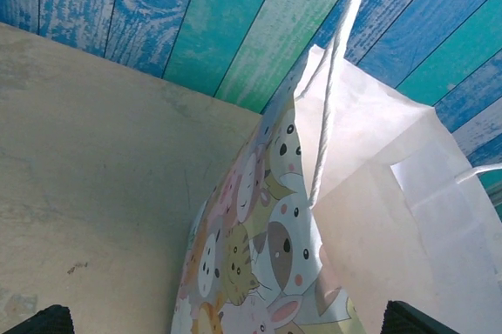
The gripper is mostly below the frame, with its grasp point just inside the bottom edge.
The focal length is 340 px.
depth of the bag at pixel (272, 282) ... 16.8 cm.
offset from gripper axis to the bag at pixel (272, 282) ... Right by 2.3 cm and down by 3.8 cm.
